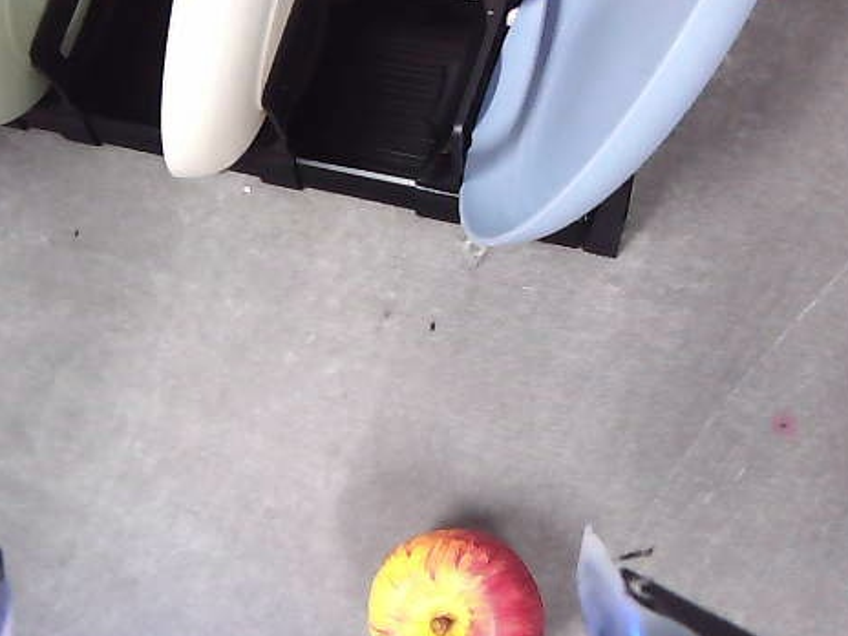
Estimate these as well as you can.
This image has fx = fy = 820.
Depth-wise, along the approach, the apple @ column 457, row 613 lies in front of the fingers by 15.9 cm.
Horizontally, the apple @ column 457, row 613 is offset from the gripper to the right.
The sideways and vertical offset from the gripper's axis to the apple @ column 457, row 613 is 6.1 cm right and 11.9 cm down.
